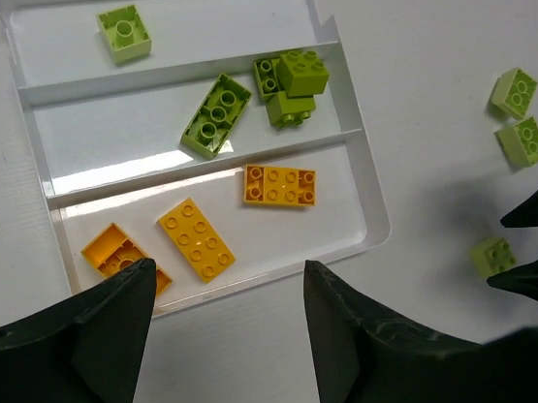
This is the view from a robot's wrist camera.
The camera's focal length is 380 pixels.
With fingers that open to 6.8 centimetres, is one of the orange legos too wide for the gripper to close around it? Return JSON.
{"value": false}
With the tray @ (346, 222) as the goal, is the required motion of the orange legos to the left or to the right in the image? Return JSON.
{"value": "right"}
